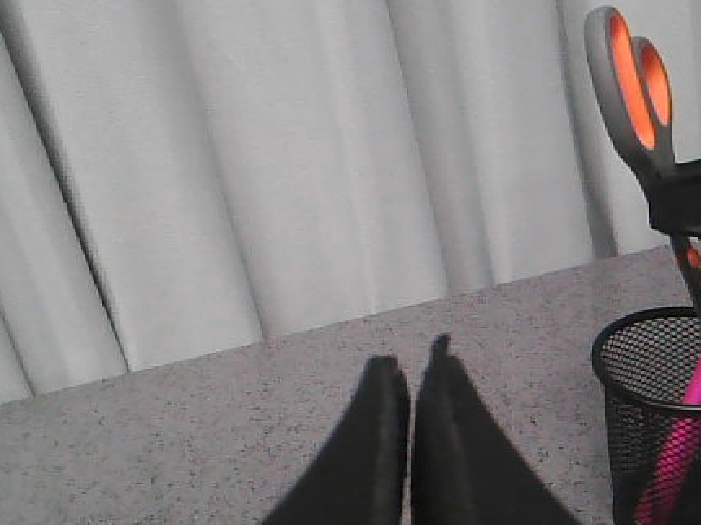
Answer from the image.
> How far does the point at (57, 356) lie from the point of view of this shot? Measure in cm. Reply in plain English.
Looking through the camera, the point at (57, 356) is about 65.4 cm away.
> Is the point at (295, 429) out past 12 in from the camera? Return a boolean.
true
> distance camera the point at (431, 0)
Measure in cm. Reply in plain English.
In this image, the depth of the point at (431, 0) is roughly 61.0 cm.
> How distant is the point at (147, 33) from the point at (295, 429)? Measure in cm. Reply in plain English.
The distance from the point at (295, 429) to the point at (147, 33) is 29.1 cm.
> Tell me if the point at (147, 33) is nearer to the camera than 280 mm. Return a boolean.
false
